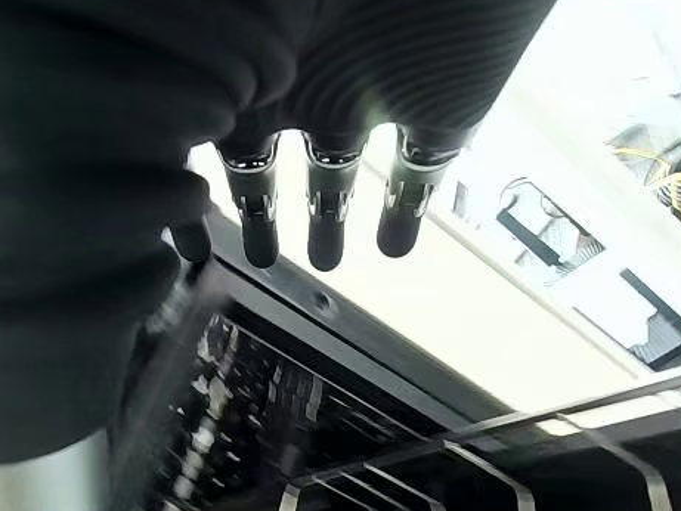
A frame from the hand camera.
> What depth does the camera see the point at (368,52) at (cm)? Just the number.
7.7
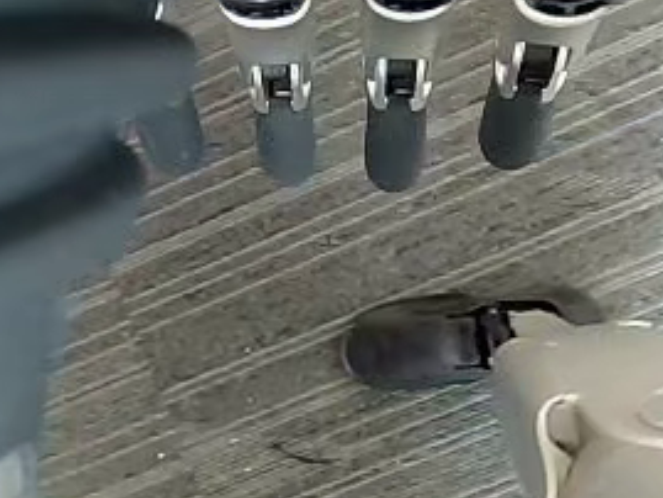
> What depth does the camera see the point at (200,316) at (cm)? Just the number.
59.5
